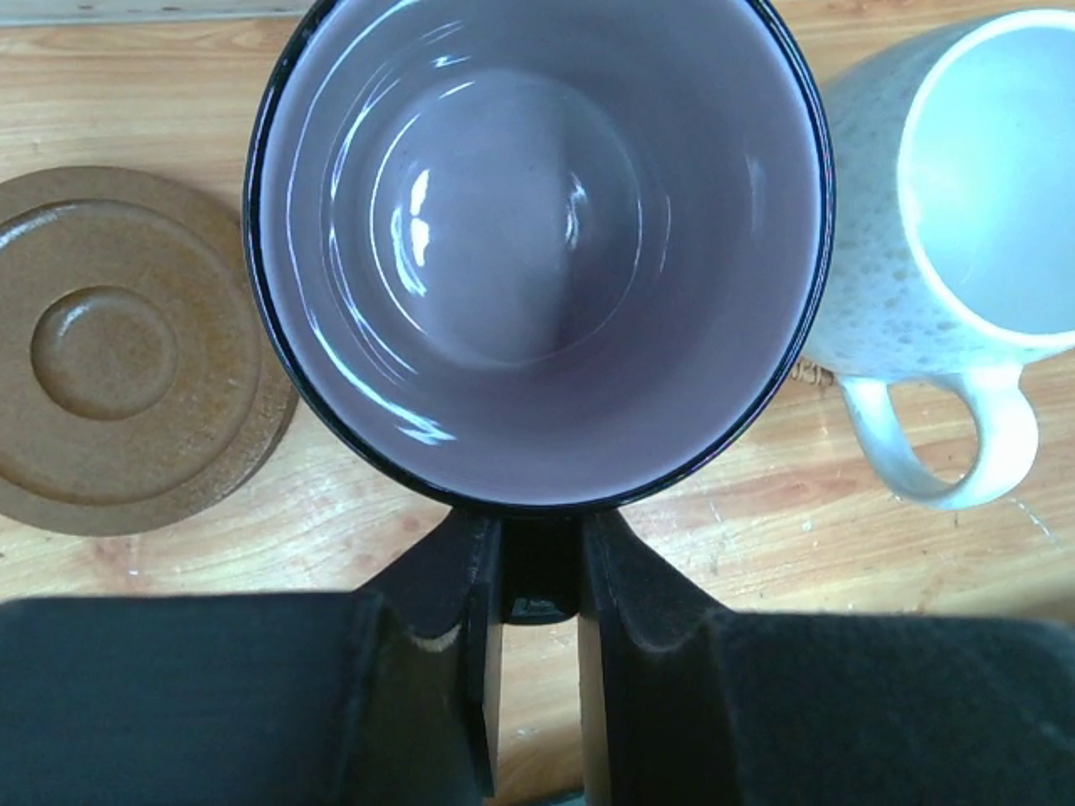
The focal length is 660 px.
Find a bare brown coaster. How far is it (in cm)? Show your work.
Position in the image: (146, 395)
Edges: (148, 175), (148, 529)
Size in the image = 529 - 175 = 354 px
Physical size ≈ 10.6 cm
Distance = focal length · physical size / size in the image = 660 · 10.6 / 354 = 19.8 cm
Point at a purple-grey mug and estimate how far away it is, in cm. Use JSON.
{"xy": [540, 222], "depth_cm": 13.0}
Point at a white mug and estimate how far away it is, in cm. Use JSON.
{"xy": [931, 298], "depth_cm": 14.9}
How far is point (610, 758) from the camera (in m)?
0.07
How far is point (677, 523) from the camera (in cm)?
23.7
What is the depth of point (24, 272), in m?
0.19
